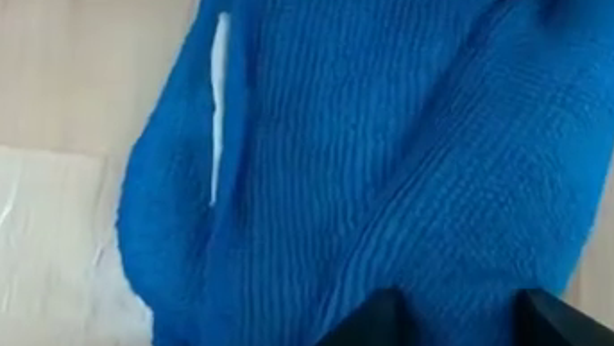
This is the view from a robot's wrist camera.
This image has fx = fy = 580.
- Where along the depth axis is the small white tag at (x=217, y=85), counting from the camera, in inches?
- 5.0 in
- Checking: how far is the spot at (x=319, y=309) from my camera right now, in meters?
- 0.106 m
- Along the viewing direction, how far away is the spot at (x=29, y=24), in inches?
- 5.5 in
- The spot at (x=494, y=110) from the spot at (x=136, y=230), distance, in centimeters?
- 7.4 cm
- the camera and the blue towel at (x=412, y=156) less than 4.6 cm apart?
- No
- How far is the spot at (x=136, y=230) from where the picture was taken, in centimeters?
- 12.1 cm
